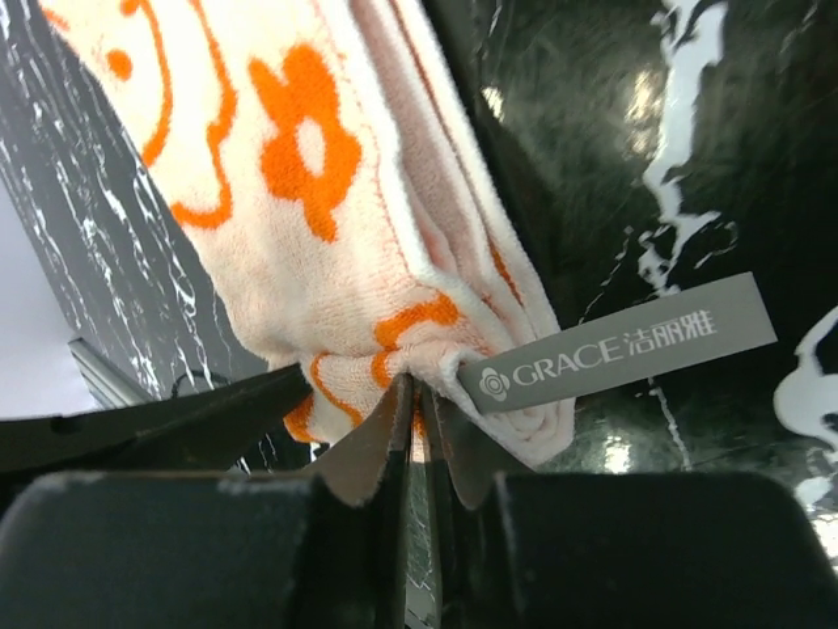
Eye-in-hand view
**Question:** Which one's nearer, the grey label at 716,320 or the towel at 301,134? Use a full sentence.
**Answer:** Between the grey label at 716,320 and the towel at 301,134, the one closer to the camera is the grey label.

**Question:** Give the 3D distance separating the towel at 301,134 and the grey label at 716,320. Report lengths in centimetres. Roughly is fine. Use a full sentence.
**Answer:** In the real scene, the towel at 301,134 and the grey label at 716,320 are separated by 11 centimetres, point to point.

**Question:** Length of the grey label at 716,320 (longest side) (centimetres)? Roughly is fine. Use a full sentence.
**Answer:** The real-world length of the grey label at 716,320 comes to approximately 6 centimetres.

